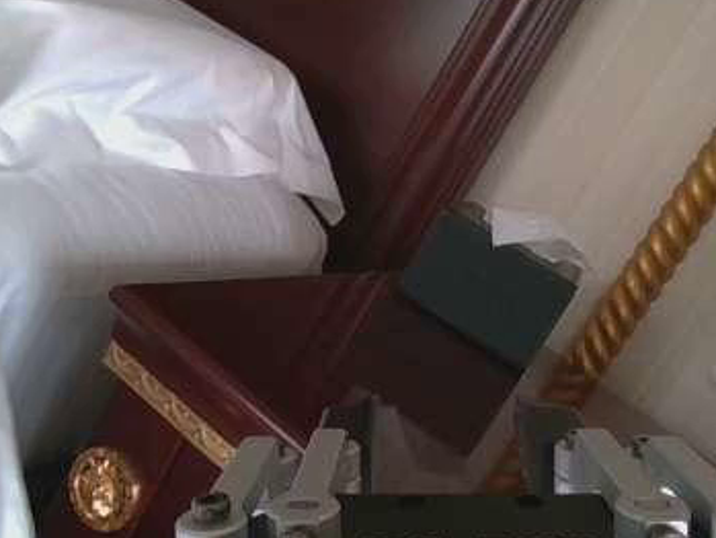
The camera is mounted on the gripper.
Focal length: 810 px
Input: Looking at this photo, what's the depth of the nightstand at (x=316, y=350)? Round it. Reply in plain English.
Output: The nightstand at (x=316, y=350) sits about 48 centimeters away.
Input: How much distance lies between the nightstand at (x=316, y=350) and pixel (x=115, y=251), point to point? Round it. Reply in plain English.
Output: Approximately 15 centimeters.
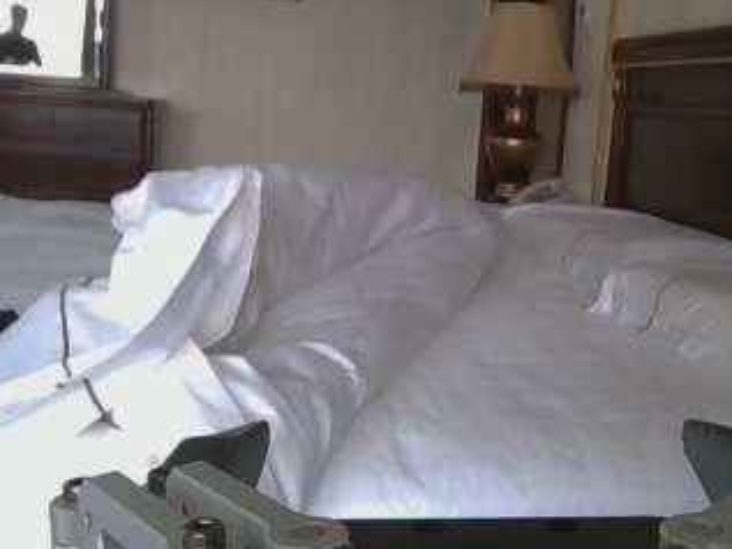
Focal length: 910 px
Input: Looking at this photo, what's the depth of the bed at (x=562, y=384)? Round it. Reply in plain English.
Output: The bed at (x=562, y=384) sits about 129 centimeters away.
Input: How much distance lies between the bed at (x=562, y=384) and pixel (x=555, y=151), point to point? Round it. Reply in plain English.
Output: Approximately 231 centimeters.
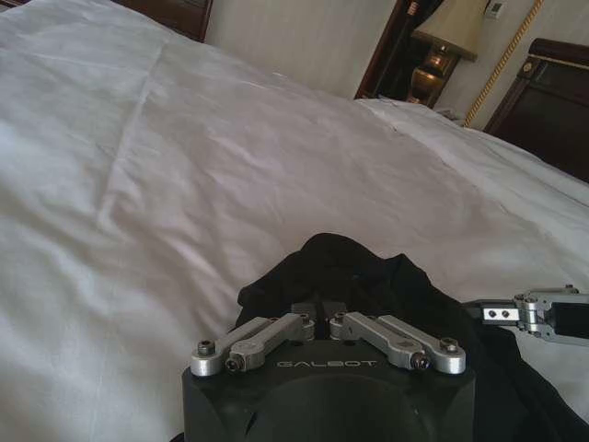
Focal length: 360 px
Input: Looking at this photo, what's the depth of the black fabric at (x=368, y=276)? Round it. Reply in plain English.
Output: The black fabric at (x=368, y=276) sits about 30 centimeters away.
Input: How much distance lies between pixel (x=239, y=128) and the black fabric at (x=368, y=276), point to point? Round it. Reply in plain English.
Output: Approximately 38 centimeters.
